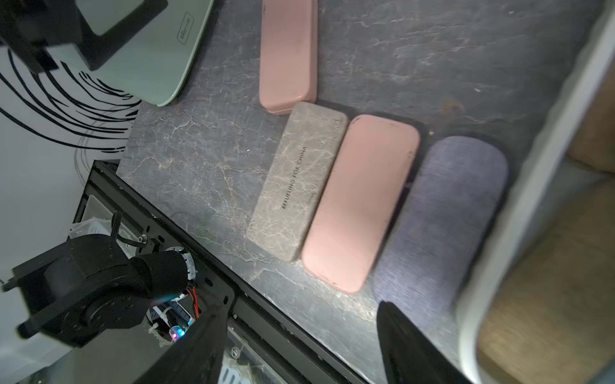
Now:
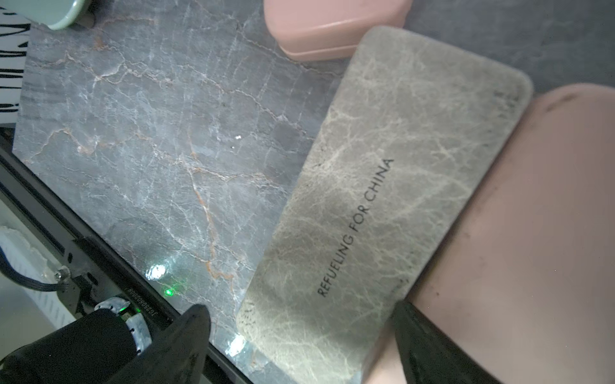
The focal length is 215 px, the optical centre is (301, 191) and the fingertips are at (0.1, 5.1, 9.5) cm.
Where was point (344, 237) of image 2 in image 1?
[291, 180]
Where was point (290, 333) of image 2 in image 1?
[271, 230]
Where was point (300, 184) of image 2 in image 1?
[273, 162]
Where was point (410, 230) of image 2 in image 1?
[314, 172]
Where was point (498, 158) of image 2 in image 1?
[341, 142]
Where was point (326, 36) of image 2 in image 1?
[282, 105]
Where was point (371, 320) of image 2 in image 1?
[303, 214]
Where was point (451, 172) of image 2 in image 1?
[325, 148]
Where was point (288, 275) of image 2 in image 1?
[269, 202]
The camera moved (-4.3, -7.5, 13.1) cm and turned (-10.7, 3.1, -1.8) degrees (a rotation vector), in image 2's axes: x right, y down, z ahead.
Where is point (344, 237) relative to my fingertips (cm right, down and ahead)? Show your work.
In image 1: (291, 180)
Lens distortion: small
With the camera's turn undone = (291, 180) rotated by (10.7, -3.1, 1.8) degrees = (280, 138)
Disparity in y = 138 − 237 = -99 px
Pixels from centre = 138 − 191 = -53 px
Depth = (focal length × move down − pixels from centre × move ahead) ÷ disparity = (215 × (-7.5) − (-53) × 13.1) ÷ (-99) = (-1612.5 − (-694.3)) ÷ (-99) = -918.2 ÷ (-99) = 9.3 cm
Right of the camera ≈ 1.9 cm
Down from the camera ≈ 1.8 cm
Offset = (right, down, depth) − fingertips = (1.9, 1.8, 9.3) − (0.1, 5.1, 9.5) = (1.8, -3.3, -0.2) cm
Between the fingers? no
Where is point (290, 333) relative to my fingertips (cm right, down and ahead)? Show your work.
In image 1: (271, 230)
Lens distortion: small
With the camera's turn undone = (271, 230) rotated by (10.7, -3.1, 1.8) degrees = (259, 188)
Disparity in y = 188 − 333 = -145 px
Pixels from centre = 188 − 191 = -3 px
Depth = (focal length × move down − pixels from centre × move ahead) ÷ disparity = (215 × (-7.5) − (-3) × 13.1) ÷ (-145) = (-1612.5 − (-39.3)) ÷ (-145) = -1573.2 ÷ (-145) = 10.8 cm
Right of the camera ≈ -0.5 cm
Down from the camera ≈ 6.6 cm
Offset = (right, down, depth) − fingertips = (-0.5, 6.6, 10.8) − (0.1, 5.1, 9.5) = (-0.6, 1.5, 1.3) cm
Between the fingers? no
